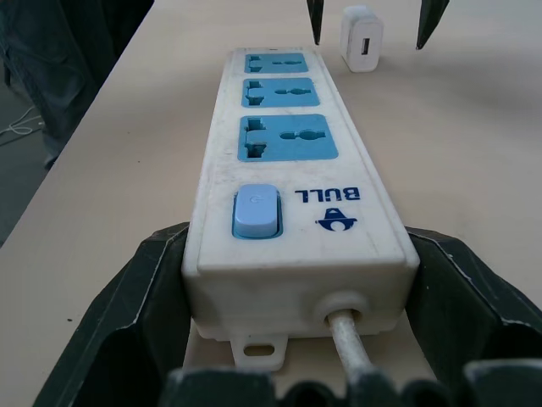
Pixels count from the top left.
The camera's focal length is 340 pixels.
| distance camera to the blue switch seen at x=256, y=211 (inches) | 3.1 |
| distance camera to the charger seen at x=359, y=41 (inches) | 8.7 |
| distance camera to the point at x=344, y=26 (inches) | 9.1 |
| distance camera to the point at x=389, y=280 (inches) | 2.9 |
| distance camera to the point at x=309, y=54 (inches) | 7.3 |
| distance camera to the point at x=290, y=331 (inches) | 3.3 |
